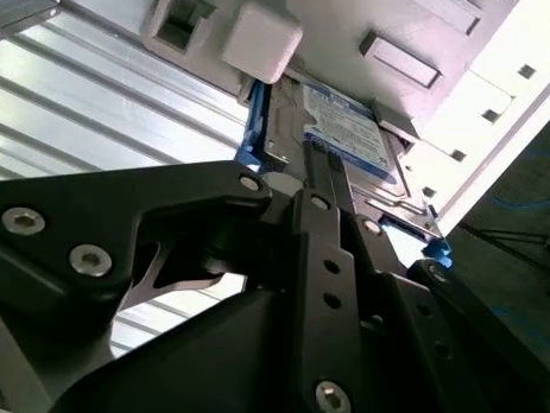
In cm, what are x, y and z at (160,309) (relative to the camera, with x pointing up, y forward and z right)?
(-10.5, 48.4, -11.7)

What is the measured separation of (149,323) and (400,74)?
350mm

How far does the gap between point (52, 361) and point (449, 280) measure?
9.1 cm

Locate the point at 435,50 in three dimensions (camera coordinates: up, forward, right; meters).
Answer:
(0.110, 0.326, 0.113)

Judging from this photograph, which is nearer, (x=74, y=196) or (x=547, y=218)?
(x=74, y=196)

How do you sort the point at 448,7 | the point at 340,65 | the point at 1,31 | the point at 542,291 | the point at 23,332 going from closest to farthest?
the point at 23,332 → the point at 1,31 → the point at 448,7 → the point at 340,65 → the point at 542,291

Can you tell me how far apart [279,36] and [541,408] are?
160 mm

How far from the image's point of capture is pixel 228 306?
83 mm

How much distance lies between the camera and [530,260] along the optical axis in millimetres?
1179

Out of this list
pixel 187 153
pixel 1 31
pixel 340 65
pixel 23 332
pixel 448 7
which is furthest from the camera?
pixel 187 153

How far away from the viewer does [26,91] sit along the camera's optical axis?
1.196ft

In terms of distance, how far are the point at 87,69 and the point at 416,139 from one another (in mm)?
248

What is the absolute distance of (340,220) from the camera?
12.9 centimetres

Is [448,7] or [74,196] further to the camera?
[448,7]

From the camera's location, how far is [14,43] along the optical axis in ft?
1.130

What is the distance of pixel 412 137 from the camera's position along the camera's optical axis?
1.057ft

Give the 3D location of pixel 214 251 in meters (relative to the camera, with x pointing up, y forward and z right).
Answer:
(-0.010, 0.111, -0.014)

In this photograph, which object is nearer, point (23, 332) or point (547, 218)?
point (23, 332)

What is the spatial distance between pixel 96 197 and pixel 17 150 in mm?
358

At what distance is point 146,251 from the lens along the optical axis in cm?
9.9

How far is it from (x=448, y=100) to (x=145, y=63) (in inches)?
9.07

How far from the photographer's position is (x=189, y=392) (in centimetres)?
6.5

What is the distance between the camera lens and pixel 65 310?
0.230ft
